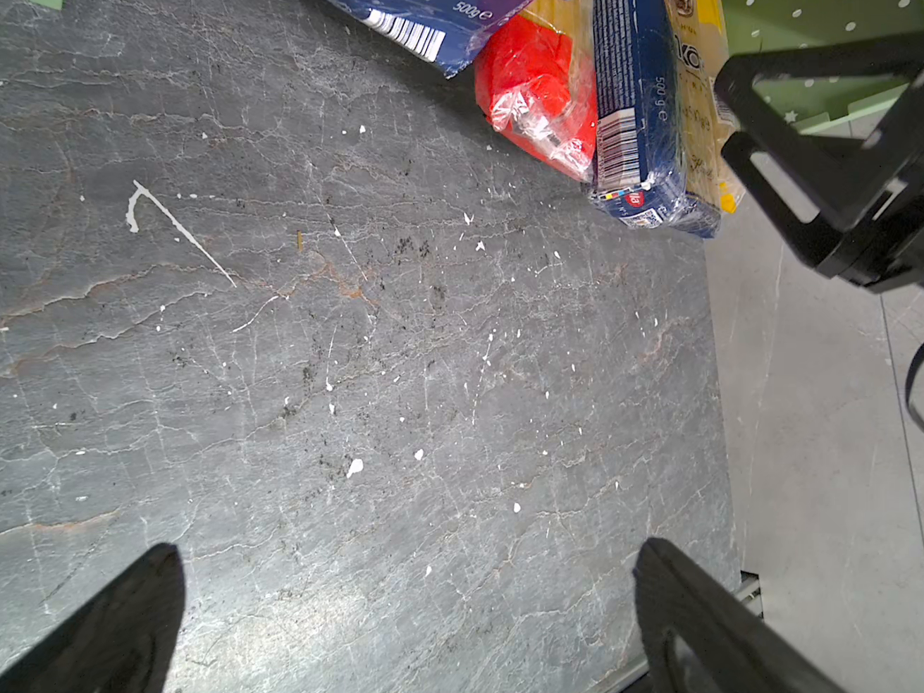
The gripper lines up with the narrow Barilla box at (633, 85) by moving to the right.
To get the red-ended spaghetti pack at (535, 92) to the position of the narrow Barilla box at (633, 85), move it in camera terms 62 mm right, 19 mm up and 36 mm forward.
